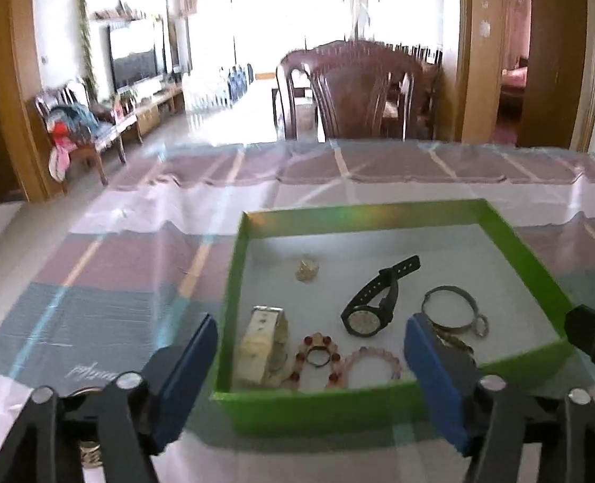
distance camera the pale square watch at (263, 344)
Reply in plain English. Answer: The pale square watch at (263, 344) sits 0.7 ft from the camera.
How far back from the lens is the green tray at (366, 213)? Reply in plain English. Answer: From where the picture was taken, the green tray at (366, 213) is about 1.1 ft away.
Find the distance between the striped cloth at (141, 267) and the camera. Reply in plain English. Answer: The striped cloth at (141, 267) has a depth from the camera of 1.3 ft.
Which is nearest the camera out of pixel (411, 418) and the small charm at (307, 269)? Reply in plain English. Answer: Of the two, pixel (411, 418) and the small charm at (307, 269), the one nearest the camera is pixel (411, 418).
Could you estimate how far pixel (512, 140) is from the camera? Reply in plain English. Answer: In camera coordinates, pixel (512, 140) has a depth of 9.7 ft.
